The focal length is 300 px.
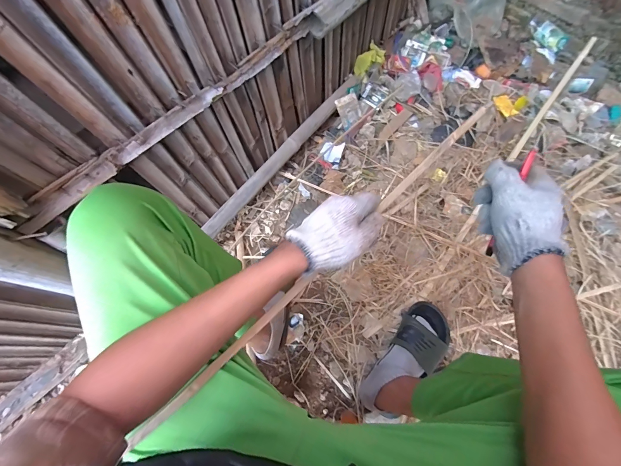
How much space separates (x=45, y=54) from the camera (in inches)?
14.97

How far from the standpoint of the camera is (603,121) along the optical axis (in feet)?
3.088

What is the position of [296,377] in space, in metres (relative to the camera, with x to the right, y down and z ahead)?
(-0.035, 0.364, 0.755)

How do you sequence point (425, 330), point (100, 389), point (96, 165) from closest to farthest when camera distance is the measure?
point (100, 389), point (96, 165), point (425, 330)

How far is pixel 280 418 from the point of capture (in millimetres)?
385

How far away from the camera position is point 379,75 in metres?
0.976

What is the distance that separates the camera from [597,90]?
38.11 inches

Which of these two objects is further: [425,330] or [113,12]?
[425,330]

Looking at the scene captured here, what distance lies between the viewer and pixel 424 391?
21.72 inches

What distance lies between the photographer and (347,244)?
0.355 m

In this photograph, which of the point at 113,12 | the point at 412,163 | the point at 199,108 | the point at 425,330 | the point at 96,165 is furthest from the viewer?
the point at 412,163

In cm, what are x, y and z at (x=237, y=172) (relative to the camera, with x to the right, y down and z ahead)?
(-19.8, -16.2, 80.4)

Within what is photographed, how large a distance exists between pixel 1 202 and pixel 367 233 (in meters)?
0.490

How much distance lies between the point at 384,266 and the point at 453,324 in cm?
22.1

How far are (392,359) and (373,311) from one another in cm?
14.2

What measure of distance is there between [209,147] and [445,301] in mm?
698

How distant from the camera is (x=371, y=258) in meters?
0.818

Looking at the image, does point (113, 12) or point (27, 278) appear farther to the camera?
point (27, 278)

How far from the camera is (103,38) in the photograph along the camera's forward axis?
419 mm

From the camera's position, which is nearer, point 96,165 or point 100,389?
point 100,389

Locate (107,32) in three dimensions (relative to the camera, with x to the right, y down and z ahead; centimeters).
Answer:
(-28.4, -27.9, 41.7)

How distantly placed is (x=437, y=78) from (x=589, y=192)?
0.561m

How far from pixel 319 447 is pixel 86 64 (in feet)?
1.976
